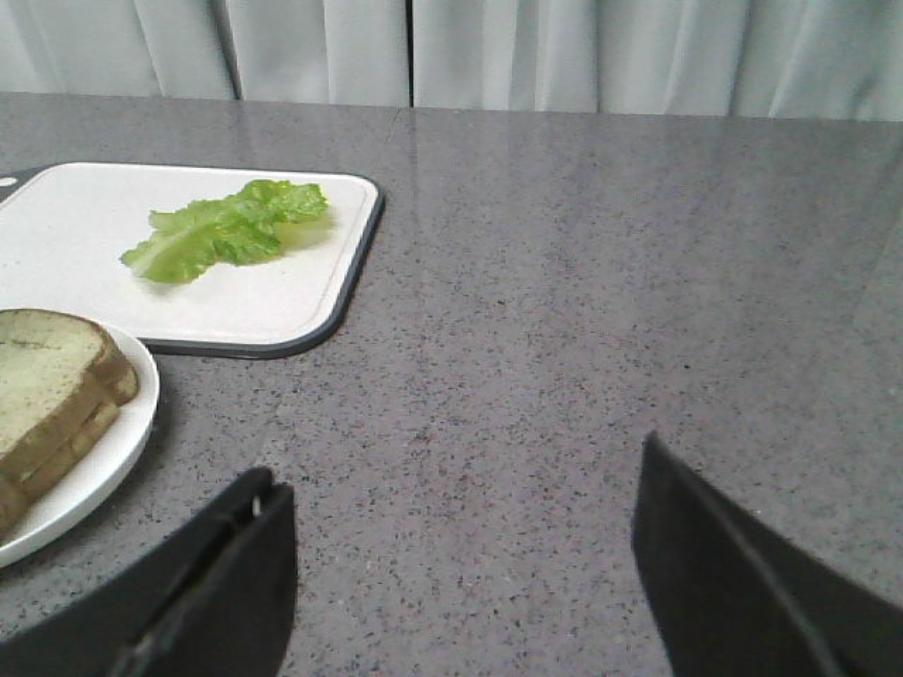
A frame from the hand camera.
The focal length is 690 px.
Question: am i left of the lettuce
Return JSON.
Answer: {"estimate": false}

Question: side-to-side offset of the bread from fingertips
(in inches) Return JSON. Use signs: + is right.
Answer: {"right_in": -7.8}

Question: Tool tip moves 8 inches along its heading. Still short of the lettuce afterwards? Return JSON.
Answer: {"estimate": true}

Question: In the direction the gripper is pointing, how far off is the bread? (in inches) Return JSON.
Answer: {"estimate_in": 8.8}

